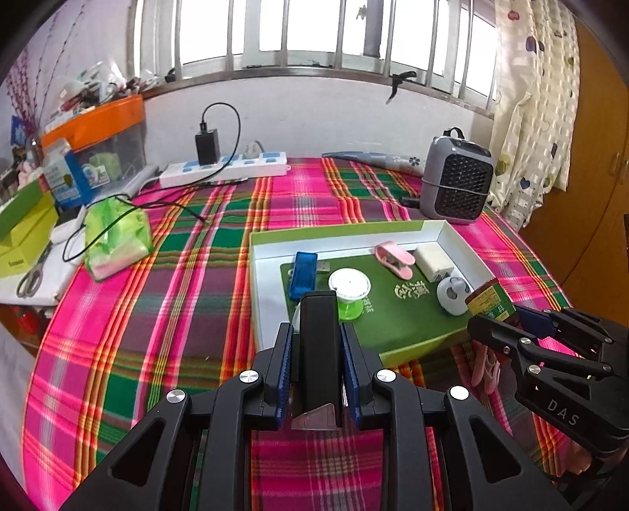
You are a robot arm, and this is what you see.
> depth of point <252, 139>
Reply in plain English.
The depth of point <252, 139> is 56.5 cm.
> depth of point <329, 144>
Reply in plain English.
The depth of point <329, 144> is 60.5 cm.
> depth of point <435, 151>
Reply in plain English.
The depth of point <435, 151> is 27.5 cm.
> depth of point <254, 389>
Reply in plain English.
The depth of point <254, 389> is 7.2 cm.
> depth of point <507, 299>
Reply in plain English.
The depth of point <507, 299> is 12.5 cm.
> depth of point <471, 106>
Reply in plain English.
The depth of point <471, 106> is 53.5 cm.
